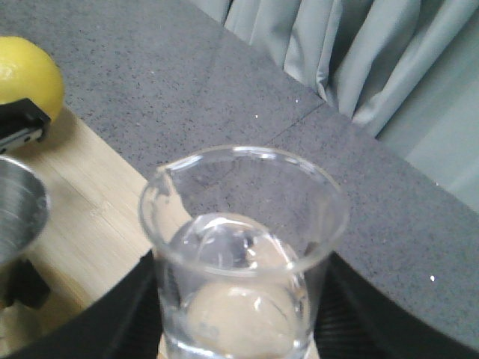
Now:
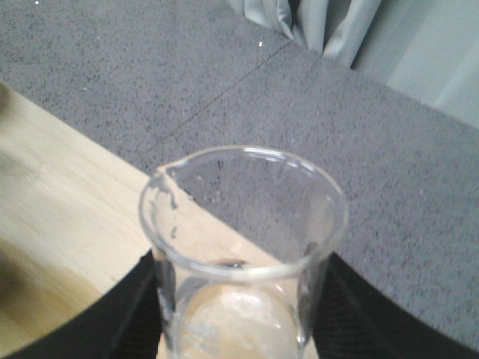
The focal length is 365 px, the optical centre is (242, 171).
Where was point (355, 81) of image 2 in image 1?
[379, 153]
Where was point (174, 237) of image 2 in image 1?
moved
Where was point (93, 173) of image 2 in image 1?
hidden
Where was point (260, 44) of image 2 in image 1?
[297, 101]
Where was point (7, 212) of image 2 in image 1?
[71, 246]
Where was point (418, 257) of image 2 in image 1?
hidden
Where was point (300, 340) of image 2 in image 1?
moved
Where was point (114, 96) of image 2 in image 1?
[165, 136]
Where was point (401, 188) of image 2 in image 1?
[416, 270]
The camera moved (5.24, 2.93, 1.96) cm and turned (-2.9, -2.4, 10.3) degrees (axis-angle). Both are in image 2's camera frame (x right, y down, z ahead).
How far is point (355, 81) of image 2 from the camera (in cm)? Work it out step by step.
Match in image 1: (379, 153)
Lens distortion: small
Without the rotation = (379, 153) rotated by (2.9, 2.4, -10.3) degrees = (390, 108)
Disparity in x = 390 − 355 = 35 px
Pixels from centre = 390 − 242 = 148 px
Depth = (focal length × move right − pixels from centre × move ahead) / disparity = (365 × 5.24 − 148 × 1.96) / 35 = (1912.6 − 290.08) / 35 = 1622.52 / 35 = 46.4 cm
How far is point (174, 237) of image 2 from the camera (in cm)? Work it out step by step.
Match in image 1: it moved, so can't triangulate
Depth ≈ 8.3 cm
